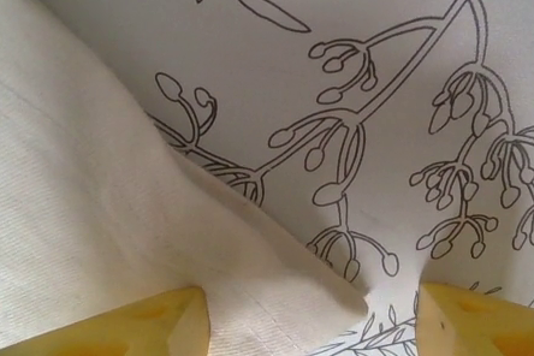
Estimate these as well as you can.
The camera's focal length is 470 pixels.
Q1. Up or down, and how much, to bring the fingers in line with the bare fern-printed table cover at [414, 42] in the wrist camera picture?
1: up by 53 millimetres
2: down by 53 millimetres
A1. 1

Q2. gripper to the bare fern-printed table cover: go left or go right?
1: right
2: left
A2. 1

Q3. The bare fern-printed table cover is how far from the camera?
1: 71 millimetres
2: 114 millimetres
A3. 1

